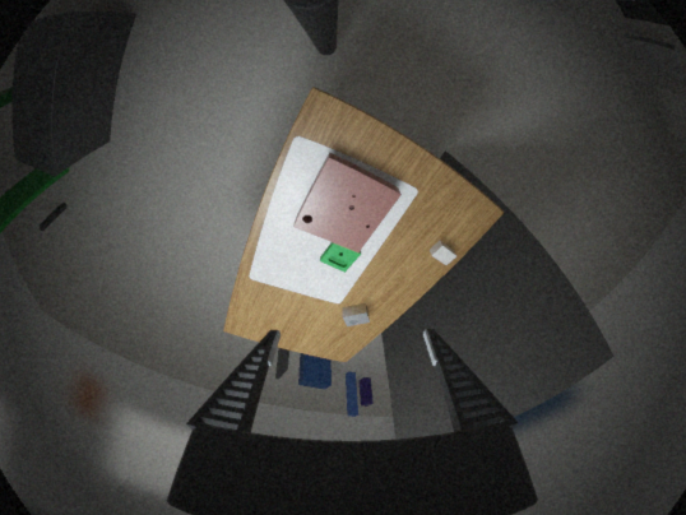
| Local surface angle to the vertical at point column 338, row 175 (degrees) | 90 |
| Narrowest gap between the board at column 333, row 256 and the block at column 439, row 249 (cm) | 16.9 |
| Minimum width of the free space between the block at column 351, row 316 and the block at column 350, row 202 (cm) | 21.6 |
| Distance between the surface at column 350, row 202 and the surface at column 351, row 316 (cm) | 35.5 |
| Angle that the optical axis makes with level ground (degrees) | 49 |
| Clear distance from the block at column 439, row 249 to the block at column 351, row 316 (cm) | 24.3 |
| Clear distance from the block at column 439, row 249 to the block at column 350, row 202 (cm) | 16.6 |
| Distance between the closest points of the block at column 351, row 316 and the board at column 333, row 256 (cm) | 15.1 |
